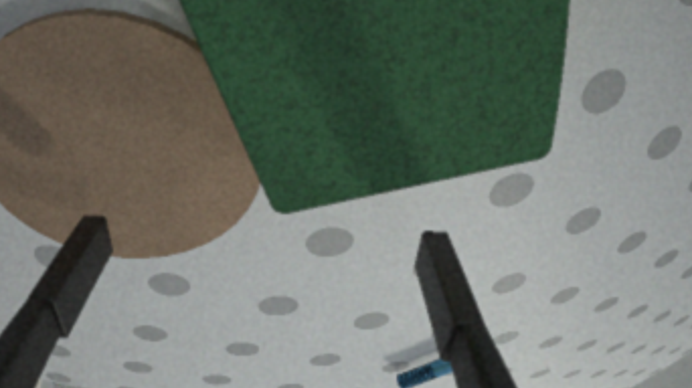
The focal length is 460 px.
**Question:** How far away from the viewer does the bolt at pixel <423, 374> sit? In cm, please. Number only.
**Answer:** 27

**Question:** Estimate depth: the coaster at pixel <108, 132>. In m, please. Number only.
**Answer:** 0.12

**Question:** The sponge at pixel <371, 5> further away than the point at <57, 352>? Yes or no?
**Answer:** no

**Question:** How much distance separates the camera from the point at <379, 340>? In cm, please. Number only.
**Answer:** 25

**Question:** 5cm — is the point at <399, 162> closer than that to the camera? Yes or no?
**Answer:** no

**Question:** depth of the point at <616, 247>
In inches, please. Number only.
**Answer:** 8

